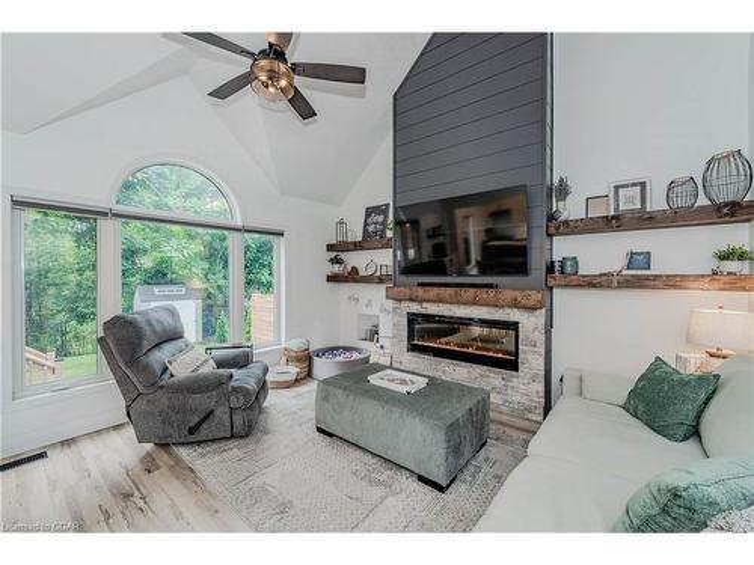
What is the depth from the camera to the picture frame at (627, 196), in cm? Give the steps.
Edges: (610, 196), (649, 196)
Actual size parallel to the image plane: about 32.1 cm
Size in pixels = 649 - 610 = 39 px
Focal length: about 310 px
Distance = focal length * actual size / size in pixels = 310 * 32.1 / 39 = 255.2 cm
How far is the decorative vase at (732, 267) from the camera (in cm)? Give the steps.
Edges: (717, 267), (748, 267)
Actual size parallel to the image plane: about 21.5 cm
Size in pixels = 748 - 717 = 31 px
Distance = focal length * actual size / size in pixels = 310 * 21.5 / 31 = 215.0 cm
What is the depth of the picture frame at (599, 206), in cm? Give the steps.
Edges: (585, 206), (610, 206)
Actual size parallel to the image plane: about 21.8 cm
Size in pixels = 610 - 585 = 25 px
Distance = focal length * actual size / size in pixels = 310 * 21.8 / 25 = 270.3 cm
